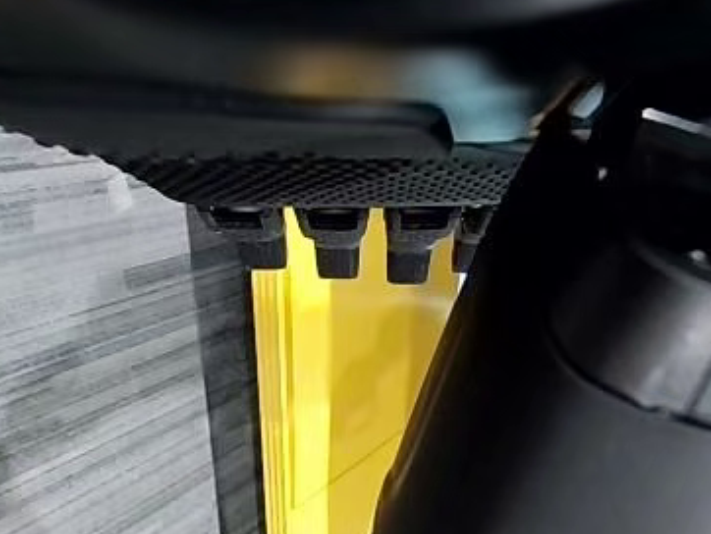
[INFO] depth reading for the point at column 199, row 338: 90 cm.
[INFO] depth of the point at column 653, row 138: 5 cm.
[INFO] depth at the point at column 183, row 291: 87 cm.
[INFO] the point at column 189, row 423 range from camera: 91 cm.
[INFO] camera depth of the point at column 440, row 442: 6 cm.
